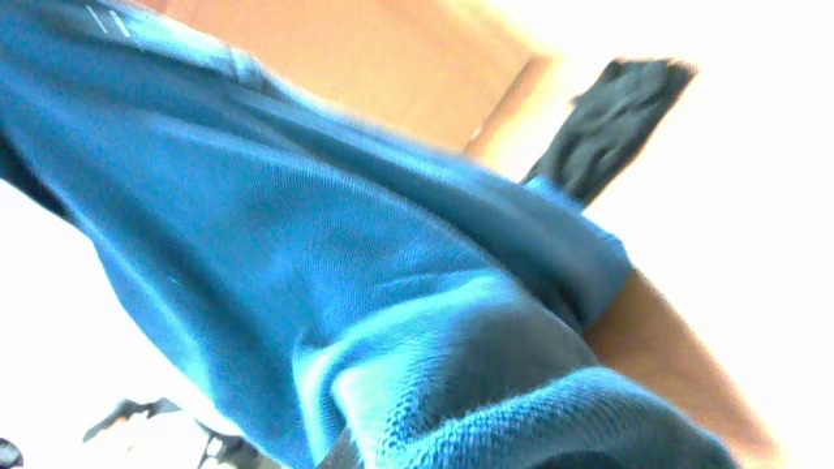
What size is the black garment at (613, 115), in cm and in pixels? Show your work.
True span: about 17.0 cm
Edges: (560, 187), (653, 62)
Apparent span = sqrt((653 - 560)^2 + (187 - 62)^2) = 156 px
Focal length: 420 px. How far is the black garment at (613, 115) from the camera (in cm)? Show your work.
Depth = focal length * true span / apparent span = 420 * 17.0 / 156 = 45.8 cm
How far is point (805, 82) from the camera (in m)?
0.332
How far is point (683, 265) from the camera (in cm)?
33.8
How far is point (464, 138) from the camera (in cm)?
92.1
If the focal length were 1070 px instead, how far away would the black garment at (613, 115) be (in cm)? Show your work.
Depth = focal length * true span / apparent span = 1070 * 17.0 / 156 = 116.6 cm
